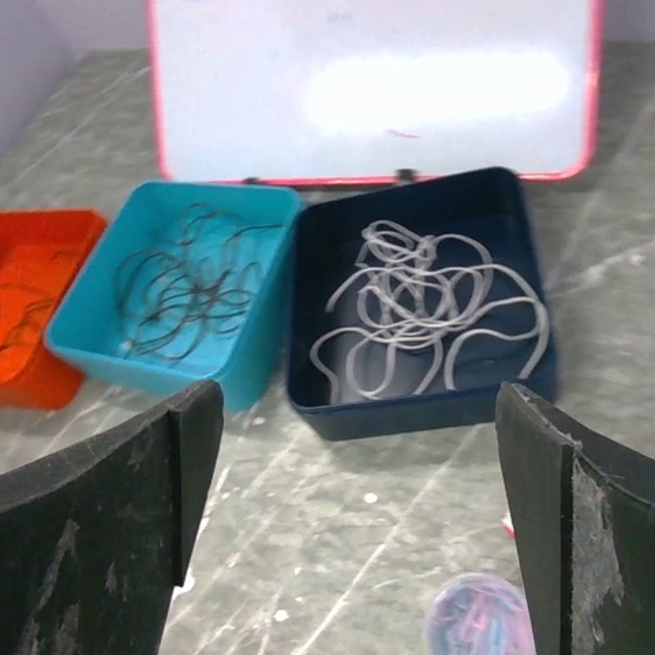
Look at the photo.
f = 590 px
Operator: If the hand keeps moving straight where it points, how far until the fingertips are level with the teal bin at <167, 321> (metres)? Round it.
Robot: About 0.27 metres, forward only.
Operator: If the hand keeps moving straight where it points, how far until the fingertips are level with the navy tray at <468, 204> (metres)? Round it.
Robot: About 0.31 metres, forward only.
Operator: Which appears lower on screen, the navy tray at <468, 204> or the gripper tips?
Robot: The gripper tips are lower in the image.
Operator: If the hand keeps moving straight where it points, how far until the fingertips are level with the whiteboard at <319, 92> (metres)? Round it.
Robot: About 0.41 metres, forward only.
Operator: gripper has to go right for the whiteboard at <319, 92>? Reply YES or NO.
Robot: NO
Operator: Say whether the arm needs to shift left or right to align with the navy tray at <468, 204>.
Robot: Easy: right.
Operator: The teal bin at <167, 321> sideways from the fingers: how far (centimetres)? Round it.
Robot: 19 centimetres left or so.
